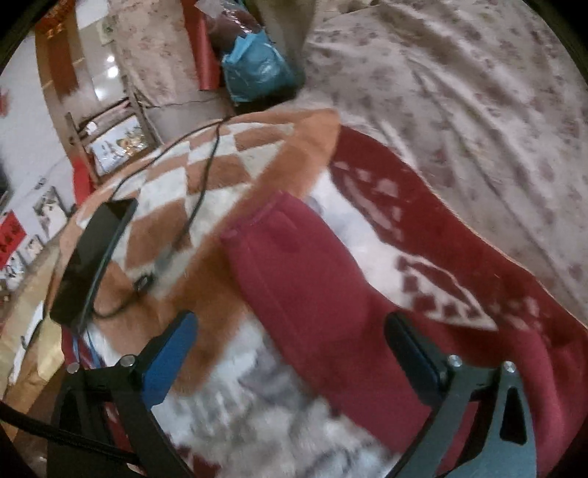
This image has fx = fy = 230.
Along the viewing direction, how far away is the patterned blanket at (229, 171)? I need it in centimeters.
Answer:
The depth is 22.9 cm.
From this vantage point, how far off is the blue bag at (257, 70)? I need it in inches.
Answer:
Close to 20.0 in.
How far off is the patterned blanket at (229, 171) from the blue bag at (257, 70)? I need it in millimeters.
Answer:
Close to 520 mm.
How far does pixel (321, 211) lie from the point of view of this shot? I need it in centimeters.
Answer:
Estimated at 21.6 cm.
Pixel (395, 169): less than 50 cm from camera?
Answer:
Yes.
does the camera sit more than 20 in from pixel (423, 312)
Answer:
No.
